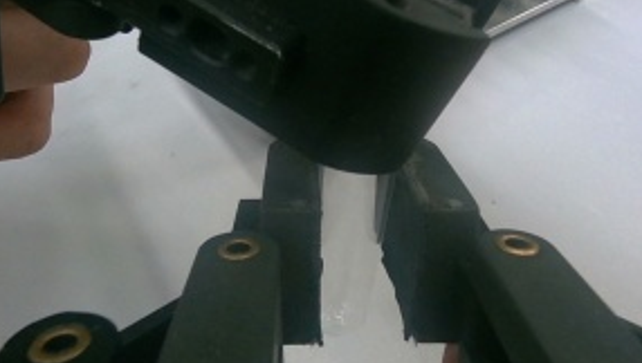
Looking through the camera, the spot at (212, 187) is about 238 millimetres away.
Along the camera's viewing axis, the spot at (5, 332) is 192 millimetres out.
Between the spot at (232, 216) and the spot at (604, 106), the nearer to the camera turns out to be the spot at (232, 216).
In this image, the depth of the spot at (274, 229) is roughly 79 millimetres.
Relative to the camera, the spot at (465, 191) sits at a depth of 83 millimetres.
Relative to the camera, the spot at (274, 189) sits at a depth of 84 millimetres.
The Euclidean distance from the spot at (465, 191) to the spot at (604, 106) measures 227 millimetres.
